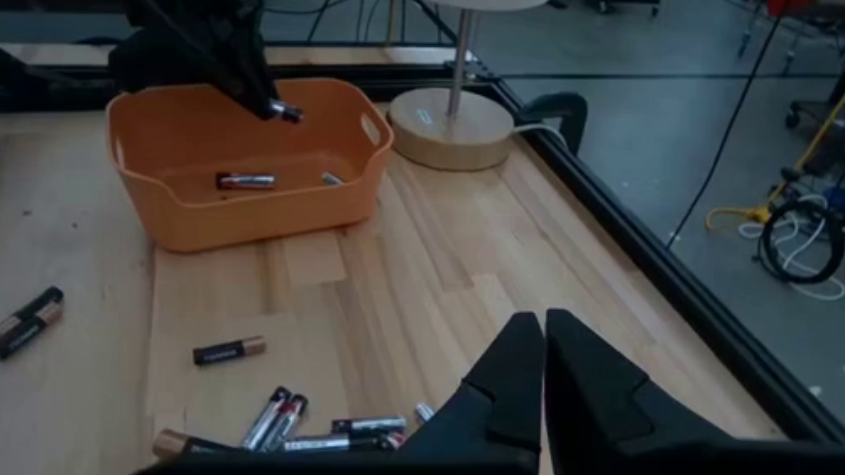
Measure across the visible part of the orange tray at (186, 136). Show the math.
Real size ≈ 18.4 cm
Opposite edges: (119, 173), (387, 154)
Size in pixels = √((387 − 119)² + (173 − 154)²) = 269 px
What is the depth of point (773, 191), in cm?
242.6
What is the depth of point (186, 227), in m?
0.396
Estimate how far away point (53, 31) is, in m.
0.740
